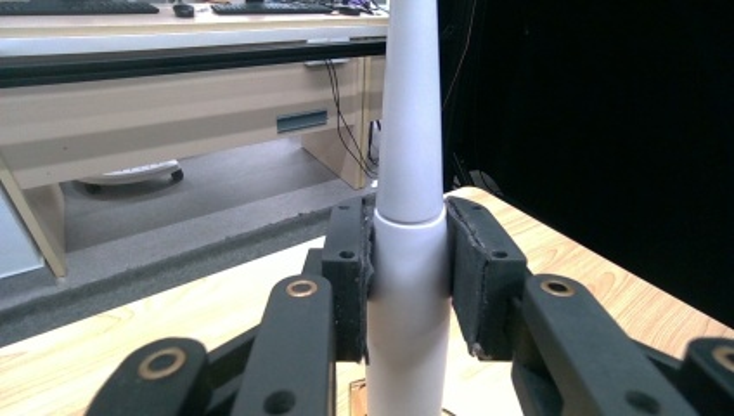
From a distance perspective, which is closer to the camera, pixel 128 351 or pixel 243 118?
pixel 128 351

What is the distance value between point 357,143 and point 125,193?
1.024 meters

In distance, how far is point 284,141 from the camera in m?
2.137

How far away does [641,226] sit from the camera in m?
0.989

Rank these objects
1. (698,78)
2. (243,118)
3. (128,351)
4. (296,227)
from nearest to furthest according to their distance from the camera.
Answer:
(128,351) < (698,78) < (243,118) < (296,227)

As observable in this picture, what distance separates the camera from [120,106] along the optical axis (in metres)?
1.075

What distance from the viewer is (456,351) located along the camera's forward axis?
346 millimetres

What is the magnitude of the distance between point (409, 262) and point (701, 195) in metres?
1.078

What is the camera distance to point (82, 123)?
41.08 inches

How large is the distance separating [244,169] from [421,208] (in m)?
1.862

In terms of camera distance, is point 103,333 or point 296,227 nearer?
point 103,333

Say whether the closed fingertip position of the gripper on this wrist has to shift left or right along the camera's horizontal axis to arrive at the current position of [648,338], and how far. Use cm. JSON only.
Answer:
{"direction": "right", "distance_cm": 26.8}

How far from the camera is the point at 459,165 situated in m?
1.513

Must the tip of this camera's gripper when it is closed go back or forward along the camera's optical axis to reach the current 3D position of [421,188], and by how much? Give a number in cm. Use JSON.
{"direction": "back", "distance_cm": 2.4}

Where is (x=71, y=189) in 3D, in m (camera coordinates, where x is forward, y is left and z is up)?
(1.614, 1.281, 0.080)

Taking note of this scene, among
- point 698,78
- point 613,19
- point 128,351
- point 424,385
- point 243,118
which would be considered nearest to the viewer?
point 424,385

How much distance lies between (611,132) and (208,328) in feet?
3.510

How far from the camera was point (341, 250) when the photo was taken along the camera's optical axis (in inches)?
3.19

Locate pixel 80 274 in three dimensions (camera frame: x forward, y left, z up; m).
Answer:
(1.203, 0.927, -0.214)

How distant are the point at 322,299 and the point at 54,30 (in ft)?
4.142

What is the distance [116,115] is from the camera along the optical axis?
3.547ft

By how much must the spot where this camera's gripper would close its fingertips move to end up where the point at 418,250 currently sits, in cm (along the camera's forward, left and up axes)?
(-2.1, -0.3, -0.3)

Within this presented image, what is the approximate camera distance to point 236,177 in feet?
5.807

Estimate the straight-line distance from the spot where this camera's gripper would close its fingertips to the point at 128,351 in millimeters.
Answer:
331

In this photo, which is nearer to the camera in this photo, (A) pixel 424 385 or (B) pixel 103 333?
(A) pixel 424 385

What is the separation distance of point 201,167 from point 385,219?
193.7 cm

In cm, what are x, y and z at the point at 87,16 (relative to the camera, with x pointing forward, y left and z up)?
(109.8, 82.5, 56.5)
